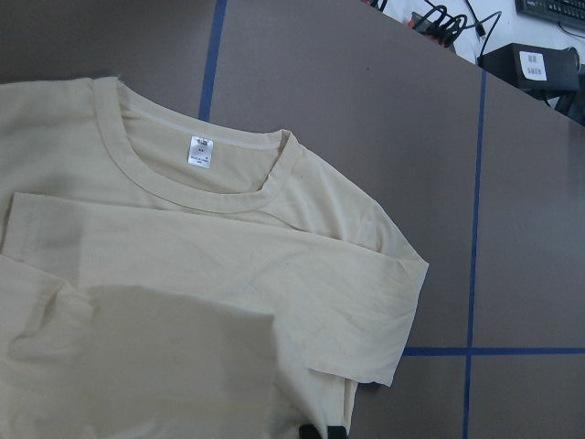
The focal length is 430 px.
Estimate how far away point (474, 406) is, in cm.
55.8
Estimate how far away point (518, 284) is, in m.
0.628
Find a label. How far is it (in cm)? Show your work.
Position in the image: (202, 146)
Edge pixels: (198, 166), (203, 138)
Apparent span = √((203 − 198)² + (166 − 138)²) = 28 px
Physical span ≈ 2.6 cm
Distance = focal length × physical span ÷ apparent span = 430 × 2.6 ÷ 28 = 39.9 cm
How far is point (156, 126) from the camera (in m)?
0.360
